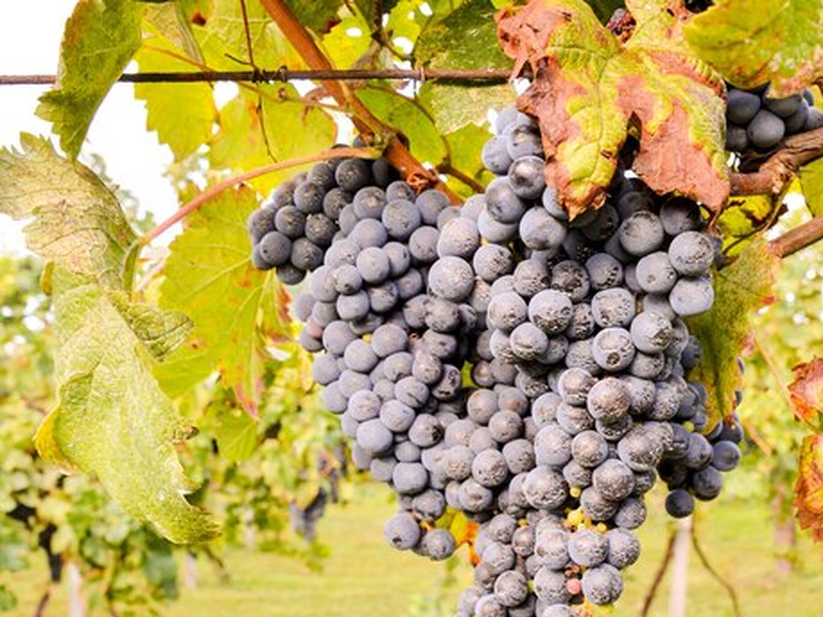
Q: what depth is the grape bunch at (513, 384) at
[cm] Round it.
A: 66 centimetres
Q: Can you tell how far the green leaf at (119, 415) is from the camera (cm)? Round it.
A: 62 centimetres
